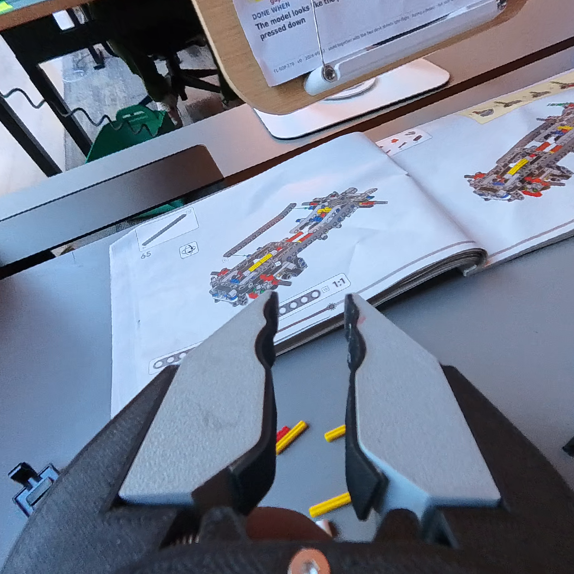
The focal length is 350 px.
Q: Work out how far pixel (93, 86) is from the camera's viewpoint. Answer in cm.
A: The depth is 312 centimeters.
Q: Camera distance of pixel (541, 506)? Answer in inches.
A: About 2 inches.
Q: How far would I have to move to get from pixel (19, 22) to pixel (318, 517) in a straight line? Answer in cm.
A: They're about 161 centimeters apart.
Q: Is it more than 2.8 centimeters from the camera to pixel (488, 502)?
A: yes
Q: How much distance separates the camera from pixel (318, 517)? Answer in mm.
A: Close to 158 millimeters.
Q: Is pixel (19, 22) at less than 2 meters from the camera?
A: yes
